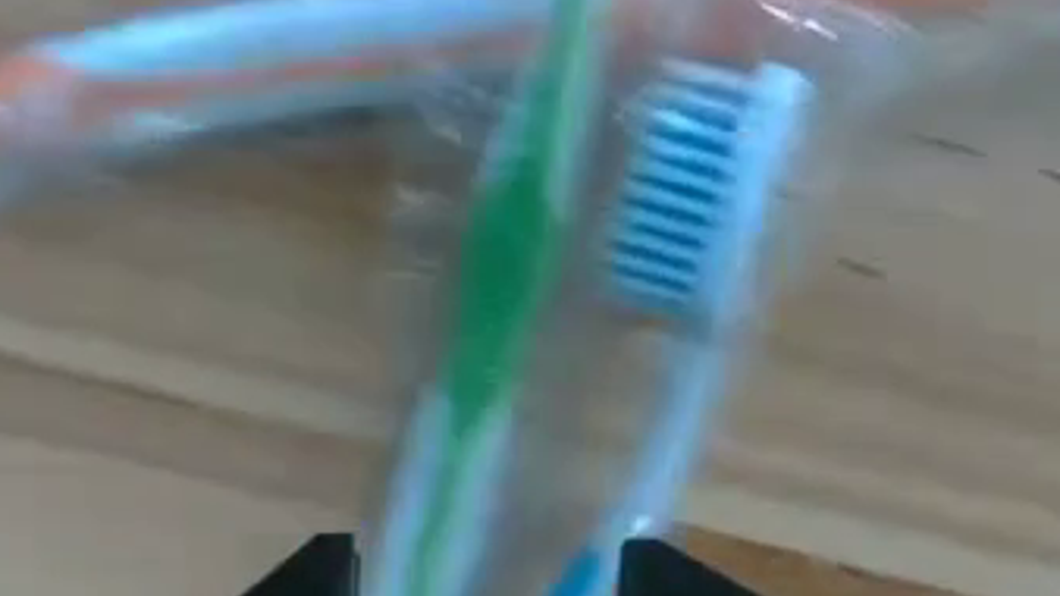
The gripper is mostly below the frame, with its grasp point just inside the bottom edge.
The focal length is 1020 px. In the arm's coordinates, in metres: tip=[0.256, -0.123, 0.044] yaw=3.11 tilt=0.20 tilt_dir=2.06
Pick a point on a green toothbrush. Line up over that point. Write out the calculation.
Green toothbrush: at (424, 553)
Going straight down, the gripper lands at: (438, 405)
Error right in the picture ≈ -0.002 m
Error up in the picture ≈ -0.025 m
Picture right, in the arm's axes = (cos(yaw), sin(yaw)) = (cos(3.11), sin(3.11)) = (-1.000, 0.032)
Picture up, in the arm's axes = (-sin(yaw), cos(yaw)) = (-0.032, -1.000)
Move = error right * picture right + error up * picture up = -0.002 * (-1.000, 0.032) + (-0.025) * (-0.032, -1.000) = (0.003, 0.025) m
Target = tip + move = (0.256, -0.123) + (0.003, 0.025) = (0.259, -0.098) m
Length of the move = sqrt(0.003^2 + 0.025^2) = 0.025 m
Already lined up (within 0.02 m)? 0.025 >= 0.02, so no
